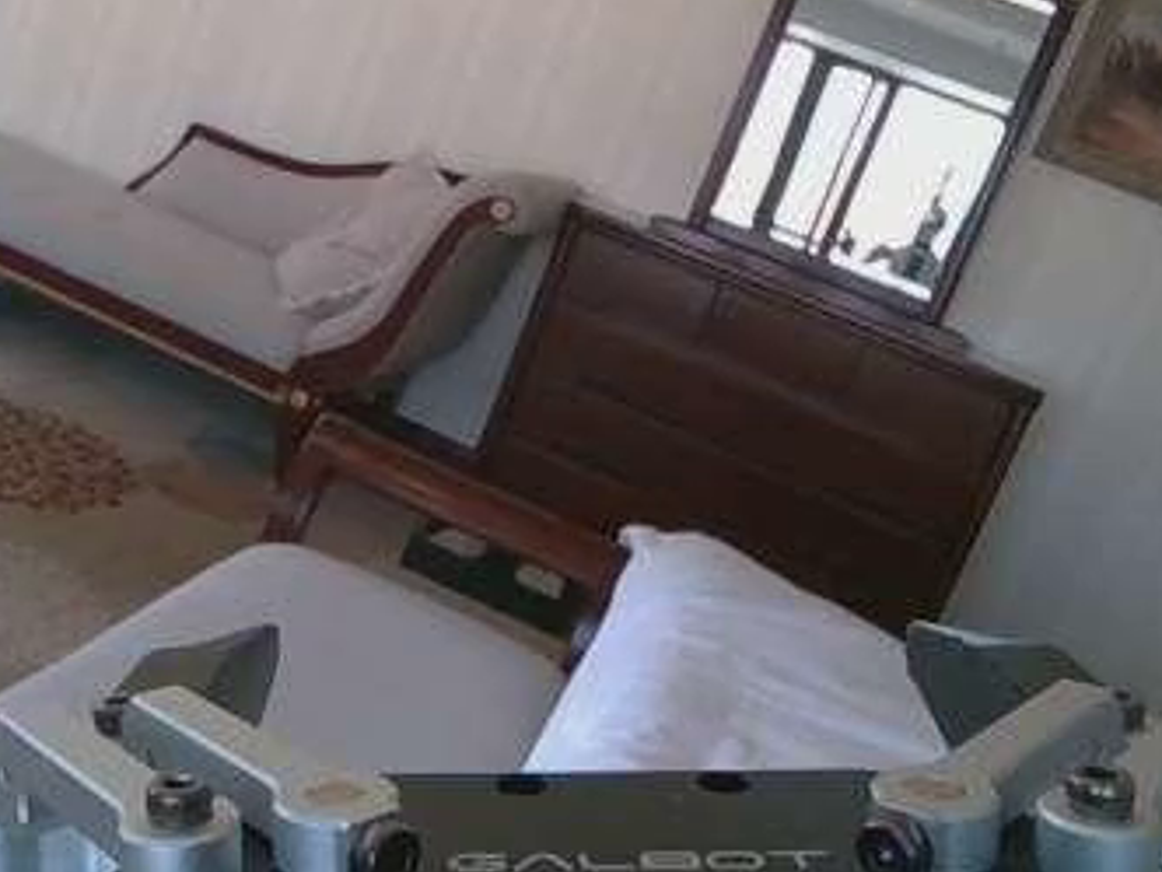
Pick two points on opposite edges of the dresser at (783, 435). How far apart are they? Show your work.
Physical span: about 113.1 cm
Endpoints: (527, 330), (980, 517)
Span in pixels = sqrt((980 - 527)^2 + (517 - 330)^2) = 490 px
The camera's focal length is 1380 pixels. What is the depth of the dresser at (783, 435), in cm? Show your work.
Distance from the camera = focal length * physical span / span in pixels = 1380 * 113.1 / 490 = 318.5 cm
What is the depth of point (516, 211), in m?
3.059
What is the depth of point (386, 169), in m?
3.824
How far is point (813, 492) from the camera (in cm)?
320.7
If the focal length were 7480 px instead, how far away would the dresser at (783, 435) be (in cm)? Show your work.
Distance from the camera = focal length * physical span / span in pixels = 7480 * 113.1 / 490 = 1726.5 cm
